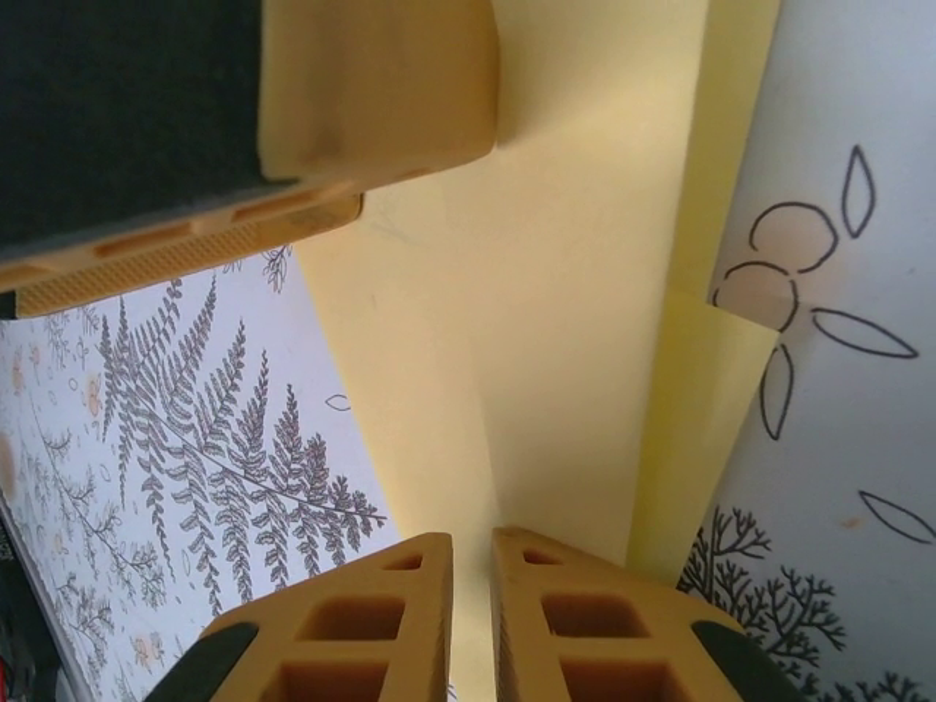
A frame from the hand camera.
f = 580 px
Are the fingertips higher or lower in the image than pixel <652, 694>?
higher
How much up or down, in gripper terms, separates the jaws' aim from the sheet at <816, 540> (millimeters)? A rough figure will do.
up: 23
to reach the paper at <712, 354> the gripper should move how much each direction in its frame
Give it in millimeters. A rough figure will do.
right: 29, then up: 40, then back: 6
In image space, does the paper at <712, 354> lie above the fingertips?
yes
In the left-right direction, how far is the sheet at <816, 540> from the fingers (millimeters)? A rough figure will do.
right: 40
